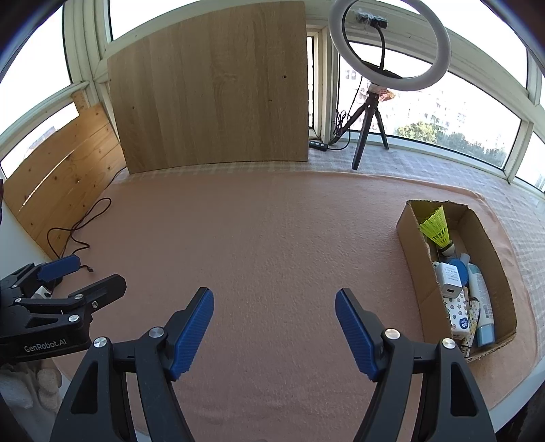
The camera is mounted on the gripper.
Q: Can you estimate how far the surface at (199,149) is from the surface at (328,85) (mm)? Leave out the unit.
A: 366
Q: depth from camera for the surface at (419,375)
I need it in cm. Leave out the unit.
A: 17.5
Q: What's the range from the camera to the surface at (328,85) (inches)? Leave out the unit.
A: 16.1
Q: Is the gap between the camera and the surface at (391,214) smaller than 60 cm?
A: Yes
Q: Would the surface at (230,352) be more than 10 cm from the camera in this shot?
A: Yes
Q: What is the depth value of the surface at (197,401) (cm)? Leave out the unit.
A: 18.4
